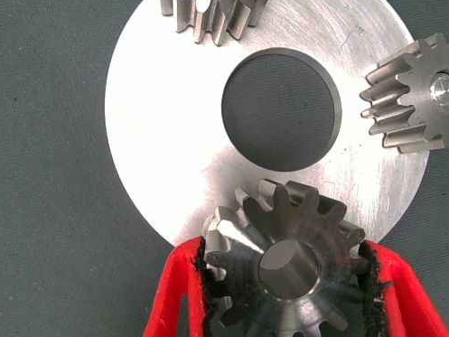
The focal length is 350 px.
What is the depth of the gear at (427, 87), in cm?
12.1
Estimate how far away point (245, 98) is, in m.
0.139
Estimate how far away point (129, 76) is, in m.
0.125
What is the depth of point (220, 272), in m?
0.086
